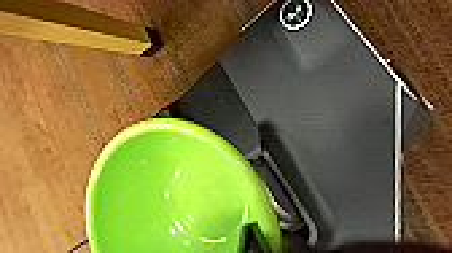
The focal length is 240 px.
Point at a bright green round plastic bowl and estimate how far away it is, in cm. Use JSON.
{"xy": [176, 195], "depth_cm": 16.5}
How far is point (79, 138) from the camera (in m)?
1.304
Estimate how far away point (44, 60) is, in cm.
137.5
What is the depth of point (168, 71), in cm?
91.7
